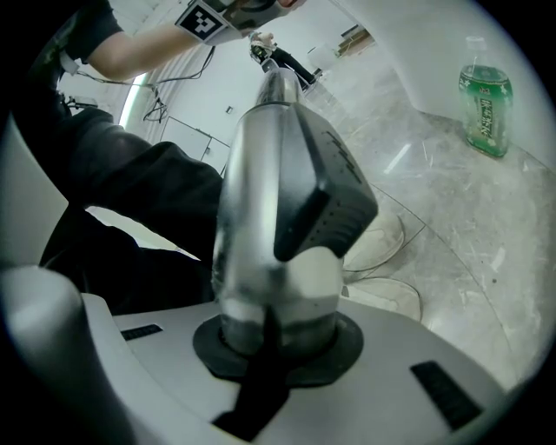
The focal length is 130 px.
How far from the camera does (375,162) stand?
11.43 inches

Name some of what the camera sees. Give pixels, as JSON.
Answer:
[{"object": "wand", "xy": [269, 217]}]

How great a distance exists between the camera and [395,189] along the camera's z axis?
9.03 inches
